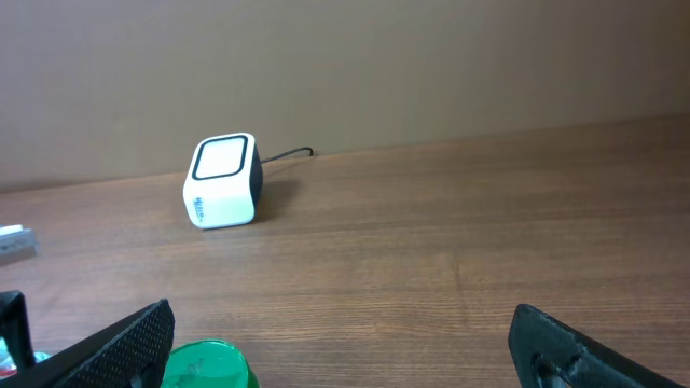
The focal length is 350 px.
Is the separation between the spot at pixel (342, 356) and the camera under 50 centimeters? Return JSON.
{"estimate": true}
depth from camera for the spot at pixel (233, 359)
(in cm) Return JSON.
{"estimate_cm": 19}
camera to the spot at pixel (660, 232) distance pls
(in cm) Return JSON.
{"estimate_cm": 34}
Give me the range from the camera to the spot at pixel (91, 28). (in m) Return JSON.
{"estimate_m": 0.55}
